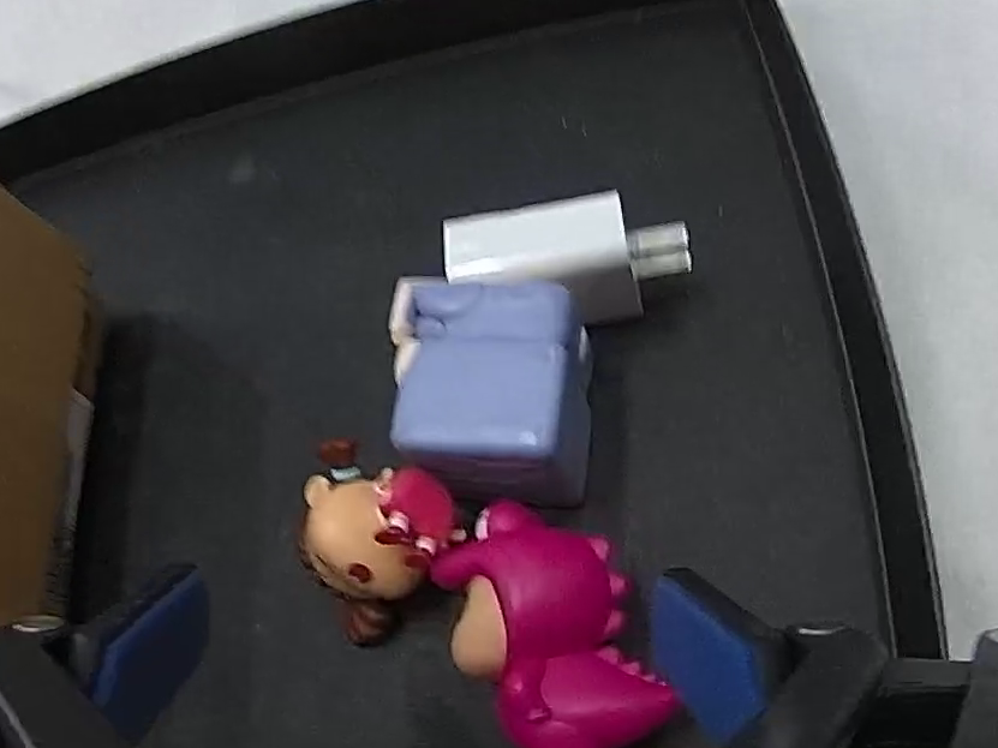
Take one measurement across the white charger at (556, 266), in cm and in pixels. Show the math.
Actual span ≈ 5.6 cm
Edge pixels: (469, 282), (687, 244)
Span in the image = √((687 − 469)² + (282 − 244)²) = 221 px
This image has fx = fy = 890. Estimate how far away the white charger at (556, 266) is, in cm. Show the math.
Depth = focal length × actual span / span in the image = 890 × 5.6 / 221 = 22.6 cm
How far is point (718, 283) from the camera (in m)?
0.23
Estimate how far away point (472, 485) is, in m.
0.20
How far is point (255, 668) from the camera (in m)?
0.22
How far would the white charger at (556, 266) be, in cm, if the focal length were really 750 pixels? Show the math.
Depth = focal length × actual span / span in the image = 750 × 5.6 / 221 = 19.0 cm
